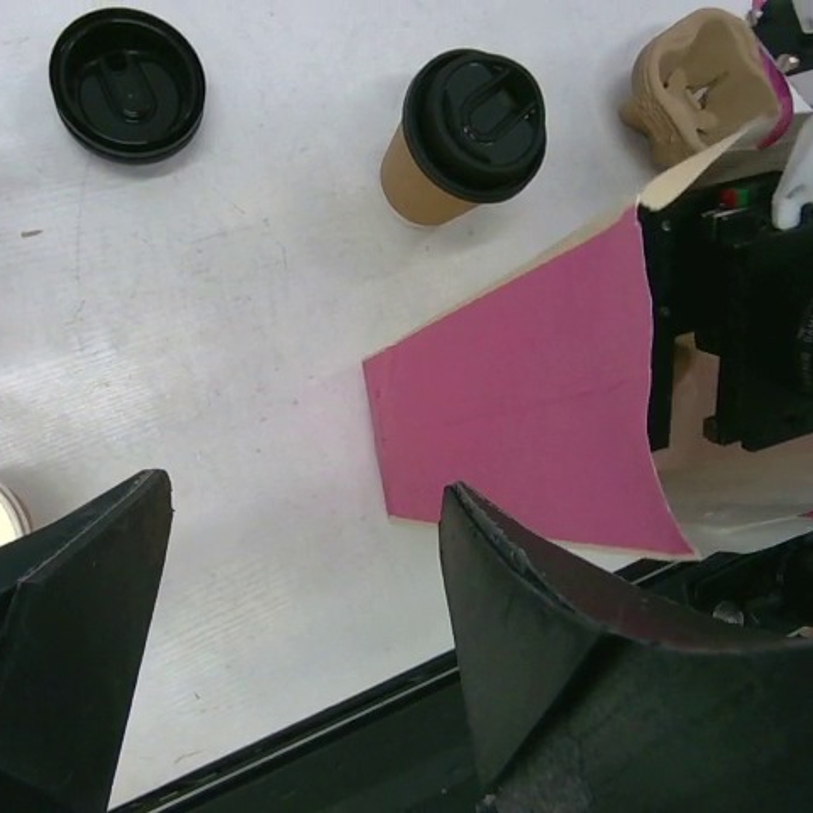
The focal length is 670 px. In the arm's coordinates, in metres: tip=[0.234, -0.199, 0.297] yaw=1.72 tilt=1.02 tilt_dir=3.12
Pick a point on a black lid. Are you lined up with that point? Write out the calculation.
Black lid: at (127, 75)
Going straight down, the gripper lands at: (201, 489)
Offset right in the picture: about -0.056 m
Offset up in the picture: about 0.252 m
Picture right, in the arm's axes = (cos(yaw), sin(yaw)) = (cos(1.72), sin(1.72)) = (-0.149, 0.989)
Picture up, in the arm's axes = (-sin(yaw), cos(yaw)) = (-0.989, -0.149)
Move = offset right * picture right + offset up * picture up = -0.056 * (-0.149, 0.989) + 0.252 * (-0.989, -0.149) = (-0.241, -0.093) m
New position = tip + move = (0.234, -0.199) + (-0.241, -0.093) = (-0.007, -0.292) m
Distance to move = sqrt((-0.241)^2 + (-0.093)^2) = 0.258 m
Lined up (within 0.02 m)? 0.258 >= 0.02, so no
